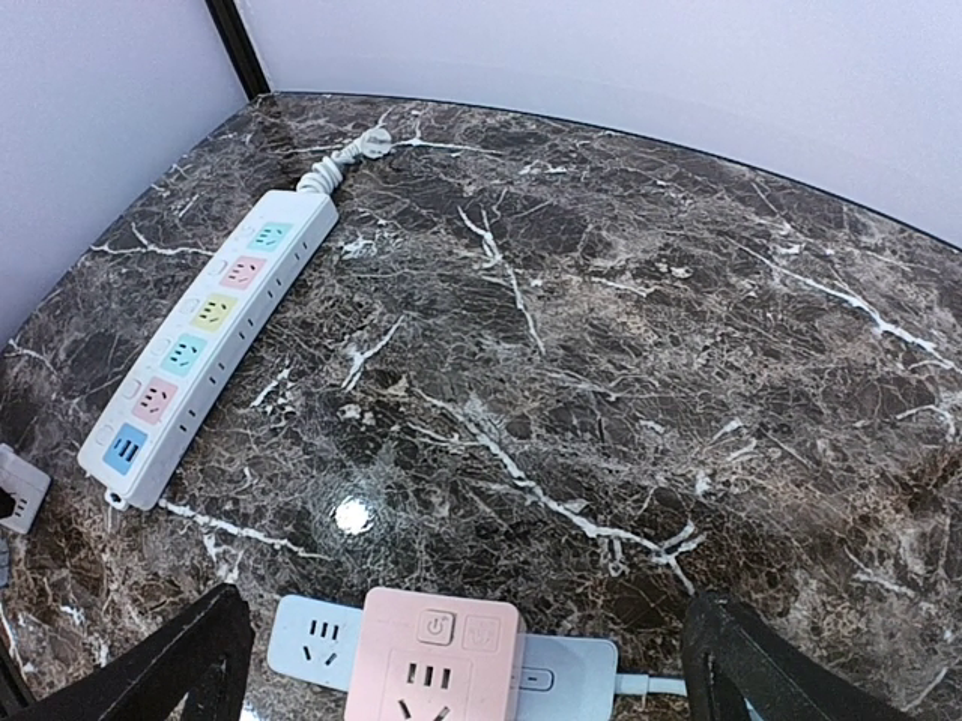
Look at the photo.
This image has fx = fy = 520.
How should I move, left or right, to get my gripper in line with the power strip at x=148, y=424?
Left.
How far does the camera sit from the power strip at x=148, y=424? A rough figure will do.
0.32 metres.
